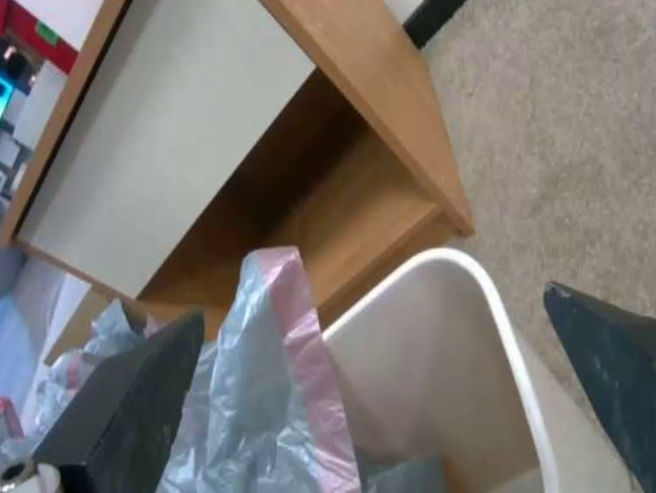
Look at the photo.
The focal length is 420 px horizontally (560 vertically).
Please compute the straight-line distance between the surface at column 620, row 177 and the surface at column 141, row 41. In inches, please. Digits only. 20
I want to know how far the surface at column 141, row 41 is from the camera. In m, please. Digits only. 0.40
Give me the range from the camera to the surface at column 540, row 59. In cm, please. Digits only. 60
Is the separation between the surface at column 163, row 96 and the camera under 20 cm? No.
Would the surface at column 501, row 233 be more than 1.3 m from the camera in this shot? No.
